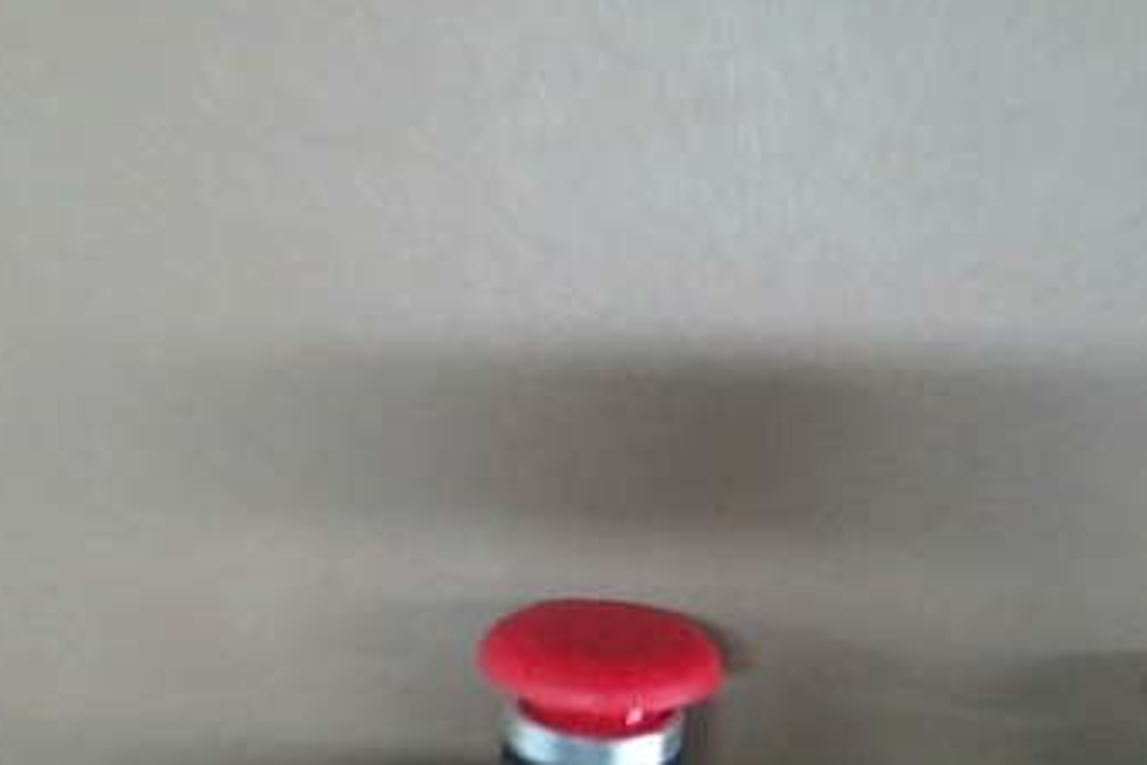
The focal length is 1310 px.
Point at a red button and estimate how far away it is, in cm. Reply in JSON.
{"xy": [587, 665], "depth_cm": 20.1}
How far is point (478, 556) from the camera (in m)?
0.229
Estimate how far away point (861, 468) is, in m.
0.217
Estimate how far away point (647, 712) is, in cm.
20.2
